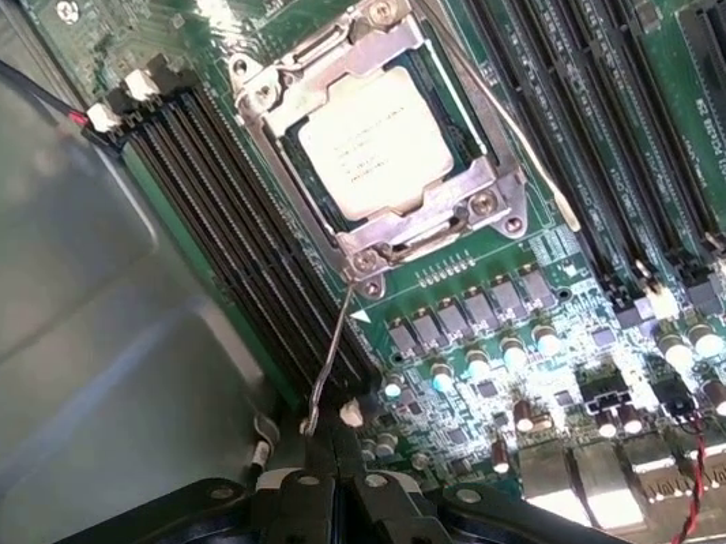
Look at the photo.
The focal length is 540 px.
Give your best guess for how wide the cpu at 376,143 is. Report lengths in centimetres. 4.2
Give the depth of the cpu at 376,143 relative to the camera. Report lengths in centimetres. 18.1
